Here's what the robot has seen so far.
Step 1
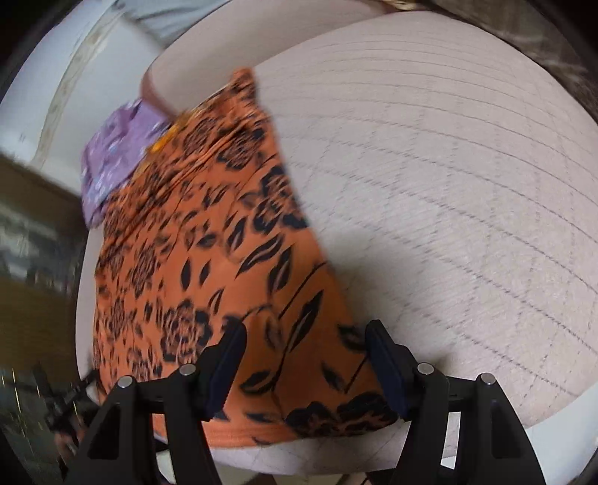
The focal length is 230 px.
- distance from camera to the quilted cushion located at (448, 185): 5.1 inches
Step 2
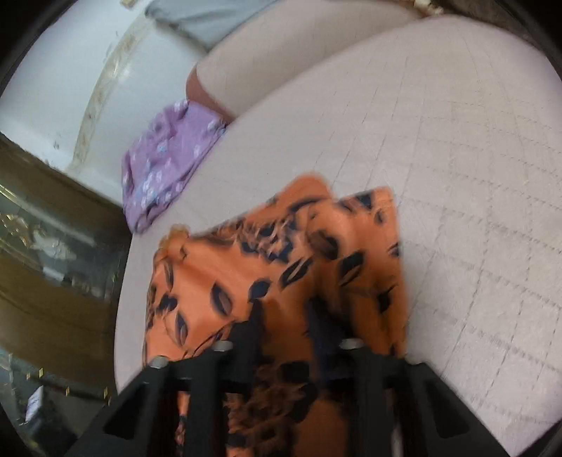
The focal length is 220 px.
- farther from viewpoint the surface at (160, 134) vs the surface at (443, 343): the surface at (160, 134)
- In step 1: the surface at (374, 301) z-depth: 5.2 inches
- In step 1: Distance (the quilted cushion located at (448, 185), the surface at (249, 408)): 8.0 inches
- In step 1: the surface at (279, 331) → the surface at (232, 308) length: 1.7 inches
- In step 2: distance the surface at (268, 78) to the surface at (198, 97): 8.3 inches
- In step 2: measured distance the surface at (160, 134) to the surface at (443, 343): 28.2 inches
